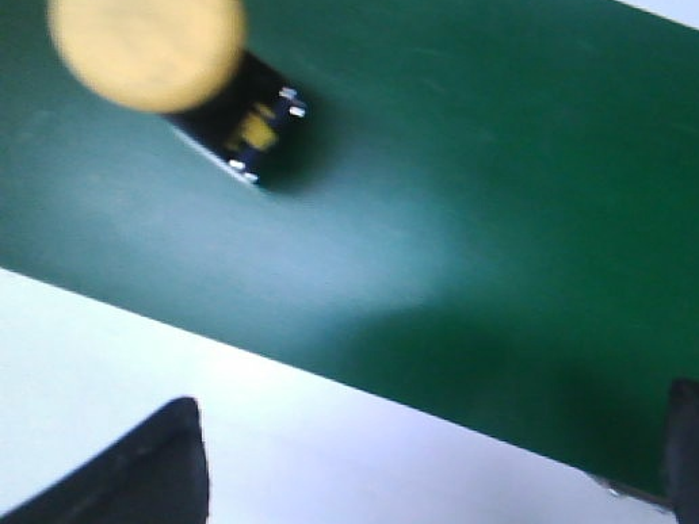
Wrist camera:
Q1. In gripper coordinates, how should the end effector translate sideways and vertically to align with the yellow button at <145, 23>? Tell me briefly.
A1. Go 5.7 cm left and 6.8 cm up.

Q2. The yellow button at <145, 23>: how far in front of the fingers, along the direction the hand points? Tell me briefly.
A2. Close to 3.7 cm.

